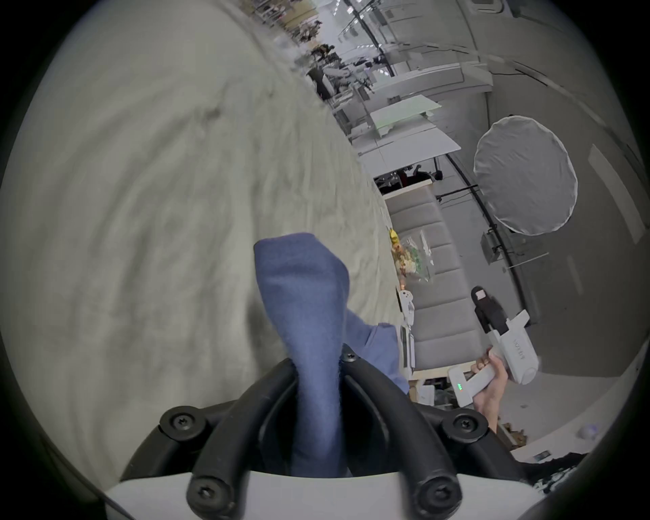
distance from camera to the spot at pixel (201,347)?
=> around 0.103 m
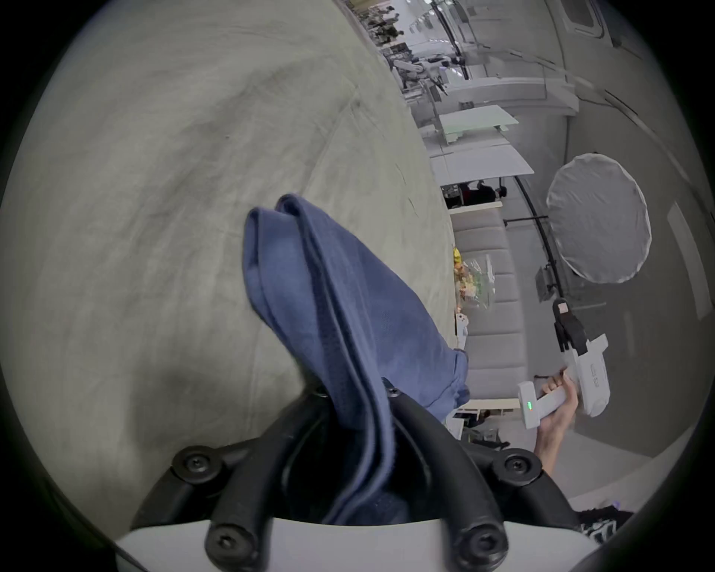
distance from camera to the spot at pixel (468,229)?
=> around 1.150 m
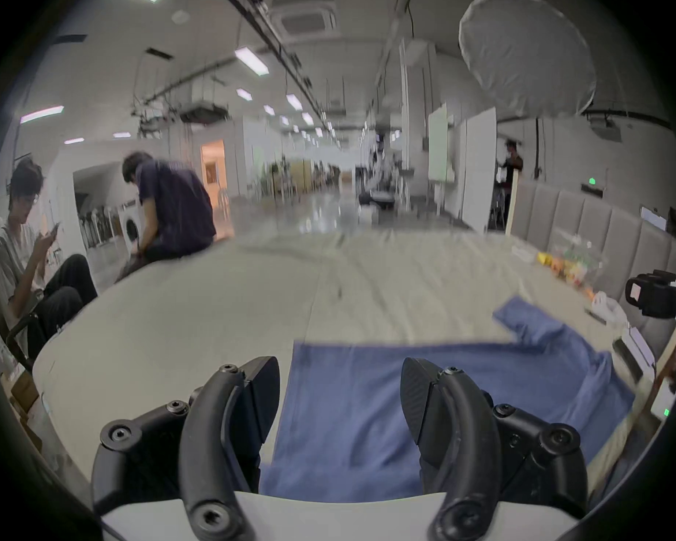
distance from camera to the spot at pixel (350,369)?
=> around 0.312 m
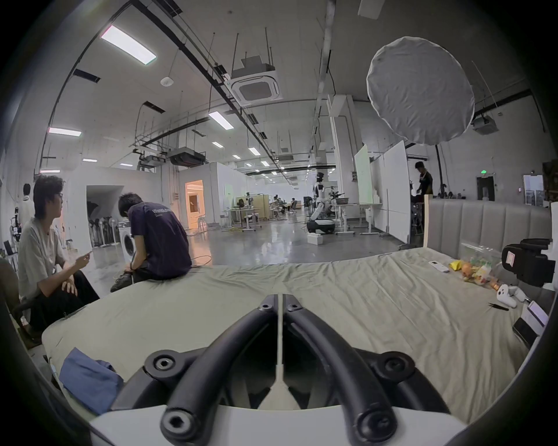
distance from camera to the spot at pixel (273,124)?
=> around 6.628 m
